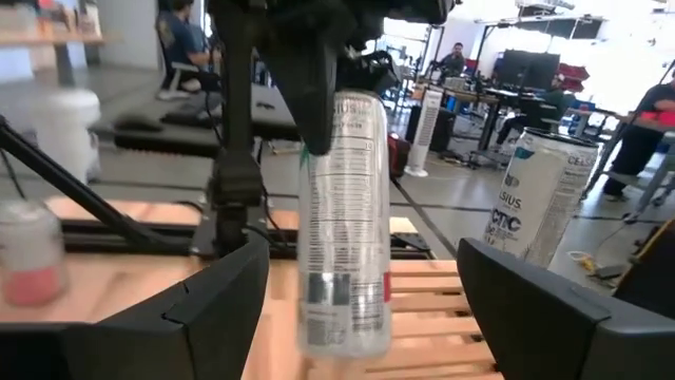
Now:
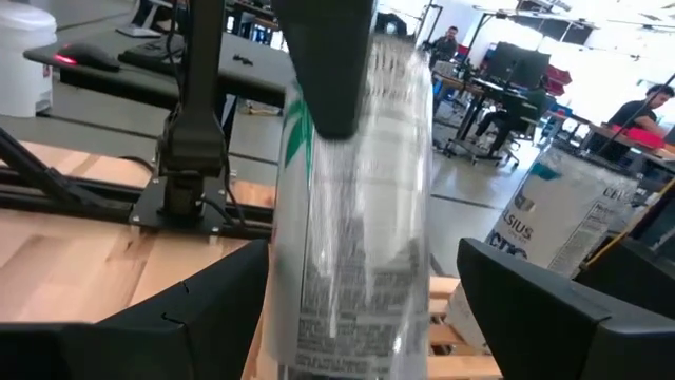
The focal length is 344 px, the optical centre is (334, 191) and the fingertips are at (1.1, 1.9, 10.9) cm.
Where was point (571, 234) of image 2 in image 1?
[550, 200]
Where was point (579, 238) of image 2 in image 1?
[558, 201]
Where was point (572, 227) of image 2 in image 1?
[550, 193]
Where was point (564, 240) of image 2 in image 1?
[546, 205]
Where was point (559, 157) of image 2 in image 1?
[531, 140]
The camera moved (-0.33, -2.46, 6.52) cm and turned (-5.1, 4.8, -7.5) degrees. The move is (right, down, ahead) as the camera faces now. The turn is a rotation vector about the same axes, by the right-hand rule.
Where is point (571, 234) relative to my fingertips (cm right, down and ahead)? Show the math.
In image 1: (550, 200)
Lens distortion: small
With the camera's turn undone = (550, 200) rotated by (5.1, -4.8, 7.5) degrees = (511, 195)
Parallax in x = 511 - 571 = -60 px
Pixels from centre = 511 - 334 = 177 px
Depth = (focal length * move right - pixels from centre * move ahead) / parallax = (344 * (-0.33) - 177 * 6.52) / (-60) = (-113.52 - 1154.04) / (-60) = -1267.56 / (-60) = 21.1 cm
Right of the camera: about 14.7 cm
Down from the camera: about 2.7 cm
From the fingertips = (right, down, depth) - fingertips = (14.7, 2.7, 21.1) - (1.1, 1.9, 10.9) = (13.6, 0.8, 10.2) cm
Between the fingers? no
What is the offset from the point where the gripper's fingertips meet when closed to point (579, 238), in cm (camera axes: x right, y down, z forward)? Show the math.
In image 1: (558, 201)
Lens distortion: small
With the camera's turn undone = (558, 201) rotated by (5.1, -4.8, 7.5) degrees = (518, 197)
Parallax in x = 518 - 579 = -61 px
Pixels from centre = 518 - 334 = 184 px
Depth = (focal length * move right - pixels from centre * move ahead) / parallax = (344 * (-0.33) - 184 * 6.52) / (-61) = (-113.52 - 1199.68) / (-61) = -1313.2 / (-61) = 21.5 cm
Right of the camera: about 15.5 cm
Down from the camera: about 2.9 cm
From the fingertips = (right, down, depth) - fingertips = (15.5, 2.9, 21.5) - (1.1, 1.9, 10.9) = (14.4, 1.0, 10.6) cm
Between the fingers? no
